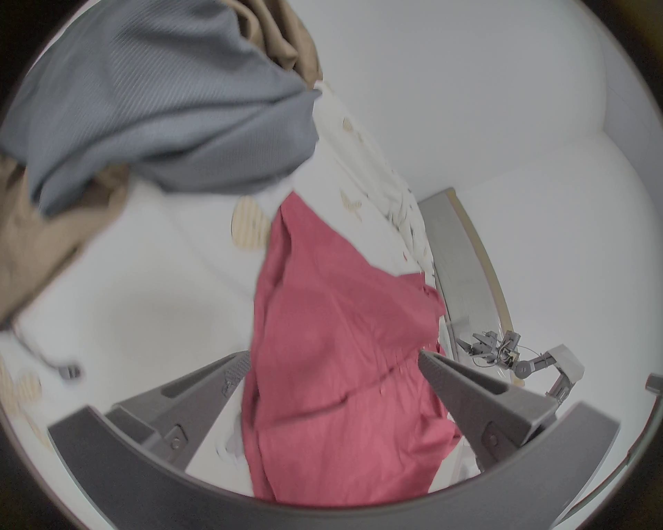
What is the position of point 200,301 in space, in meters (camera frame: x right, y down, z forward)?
(-0.088, 0.024, 0.103)

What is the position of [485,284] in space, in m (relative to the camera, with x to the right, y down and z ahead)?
(0.974, 0.121, 0.915)

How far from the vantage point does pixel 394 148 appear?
34.71 inches

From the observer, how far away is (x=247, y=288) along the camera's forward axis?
5.36 inches

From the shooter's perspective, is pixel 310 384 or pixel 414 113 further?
pixel 414 113

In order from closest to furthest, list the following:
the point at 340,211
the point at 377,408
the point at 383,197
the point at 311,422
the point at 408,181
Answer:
1. the point at 311,422
2. the point at 377,408
3. the point at 340,211
4. the point at 383,197
5. the point at 408,181

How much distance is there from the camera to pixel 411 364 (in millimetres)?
319

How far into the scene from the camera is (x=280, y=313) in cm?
13.5

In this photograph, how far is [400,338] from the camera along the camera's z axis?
0.842 feet

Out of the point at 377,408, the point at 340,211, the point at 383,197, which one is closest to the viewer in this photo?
the point at 377,408

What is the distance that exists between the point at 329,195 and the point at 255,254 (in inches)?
8.41

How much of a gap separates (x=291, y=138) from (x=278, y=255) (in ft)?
0.354

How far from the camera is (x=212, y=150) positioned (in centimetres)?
8.6

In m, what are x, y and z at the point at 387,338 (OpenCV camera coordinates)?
(0.082, 0.108, 0.248)

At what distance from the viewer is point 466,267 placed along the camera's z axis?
3.356ft

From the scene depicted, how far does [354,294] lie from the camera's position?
22.1 centimetres

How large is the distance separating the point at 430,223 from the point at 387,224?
36.97 inches

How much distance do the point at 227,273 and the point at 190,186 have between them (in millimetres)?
70

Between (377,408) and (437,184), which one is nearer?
(377,408)

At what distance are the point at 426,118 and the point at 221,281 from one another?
1.145m

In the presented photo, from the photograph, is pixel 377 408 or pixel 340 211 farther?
pixel 340 211

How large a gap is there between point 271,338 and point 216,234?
9.3cm

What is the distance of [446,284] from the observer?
108.5 cm
